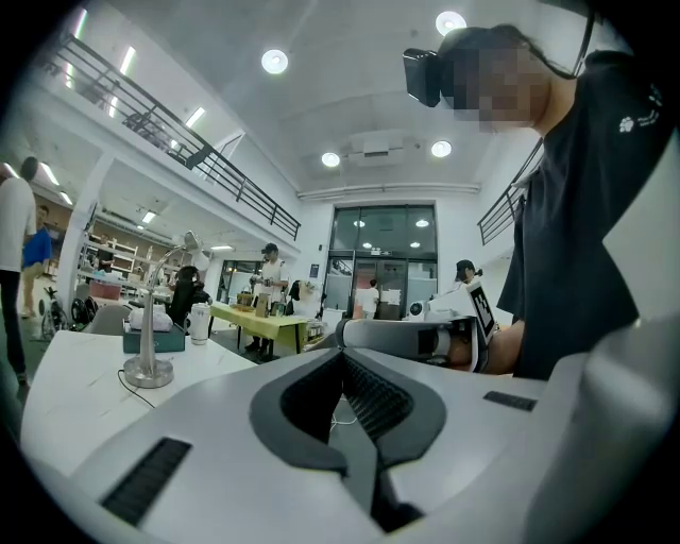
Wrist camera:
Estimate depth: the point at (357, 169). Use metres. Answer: 4.72 m
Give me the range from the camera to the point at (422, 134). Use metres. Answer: 3.23 m
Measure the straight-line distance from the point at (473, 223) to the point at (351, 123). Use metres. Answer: 4.48 m
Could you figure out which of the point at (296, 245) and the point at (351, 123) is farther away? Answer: the point at (296, 245)
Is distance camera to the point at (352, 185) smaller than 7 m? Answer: yes
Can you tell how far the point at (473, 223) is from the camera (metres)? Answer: 3.93 m
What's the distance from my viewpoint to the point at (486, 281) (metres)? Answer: 3.56 m
